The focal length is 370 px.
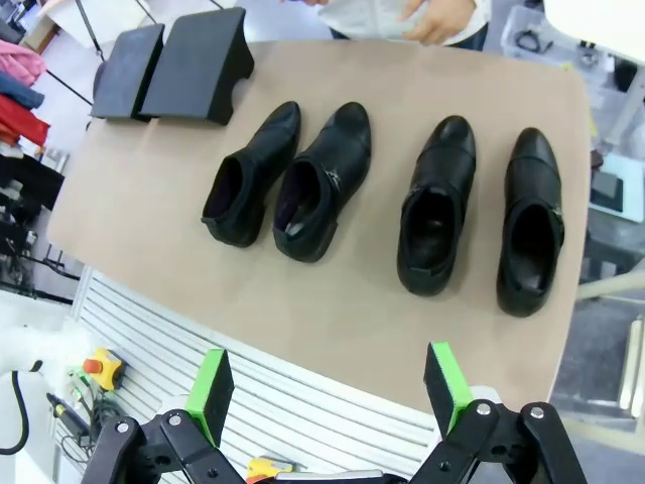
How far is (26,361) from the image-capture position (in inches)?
24.80

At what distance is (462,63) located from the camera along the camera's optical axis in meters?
0.55

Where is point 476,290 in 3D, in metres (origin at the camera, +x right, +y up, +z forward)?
(0.206, -0.057, 0.459)

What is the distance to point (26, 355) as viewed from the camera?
63.0cm

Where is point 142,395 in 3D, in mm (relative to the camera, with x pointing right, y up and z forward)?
(-421, -345, 743)

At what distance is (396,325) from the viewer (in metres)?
0.48

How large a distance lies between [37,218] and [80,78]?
1.52 metres

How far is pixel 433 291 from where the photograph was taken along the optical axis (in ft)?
1.40

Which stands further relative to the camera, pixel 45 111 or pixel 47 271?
pixel 45 111

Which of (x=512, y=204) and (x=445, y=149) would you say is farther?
(x=445, y=149)

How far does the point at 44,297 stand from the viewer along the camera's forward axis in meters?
1.00

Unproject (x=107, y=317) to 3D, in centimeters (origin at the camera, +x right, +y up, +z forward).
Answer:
(-56.4, -18.0, 84.1)

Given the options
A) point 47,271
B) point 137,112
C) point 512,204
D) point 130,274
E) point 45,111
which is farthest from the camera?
point 45,111

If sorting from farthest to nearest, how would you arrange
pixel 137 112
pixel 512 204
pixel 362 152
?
1. pixel 137 112
2. pixel 362 152
3. pixel 512 204

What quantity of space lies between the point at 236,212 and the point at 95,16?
343.2 cm

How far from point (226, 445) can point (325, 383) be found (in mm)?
253

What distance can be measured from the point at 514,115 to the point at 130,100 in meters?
0.79

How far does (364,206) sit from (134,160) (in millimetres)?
554

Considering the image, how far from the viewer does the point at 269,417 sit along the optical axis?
0.64 meters

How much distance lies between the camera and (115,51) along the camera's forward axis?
2.478 feet

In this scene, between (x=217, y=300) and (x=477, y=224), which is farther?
(x=217, y=300)

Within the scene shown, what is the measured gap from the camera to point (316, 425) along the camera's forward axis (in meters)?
0.61

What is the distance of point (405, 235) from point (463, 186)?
10.8 centimetres
